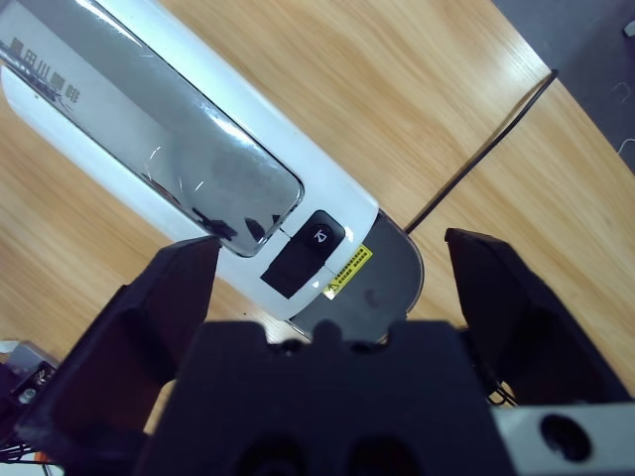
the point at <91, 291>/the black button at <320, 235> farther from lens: The point at <91, 291>
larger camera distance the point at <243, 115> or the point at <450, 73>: The point at <450, 73>
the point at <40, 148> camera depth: 327 millimeters
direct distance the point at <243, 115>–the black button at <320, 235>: 70 millimeters
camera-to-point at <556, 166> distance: 388 millimeters
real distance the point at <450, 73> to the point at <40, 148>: 491 millimeters
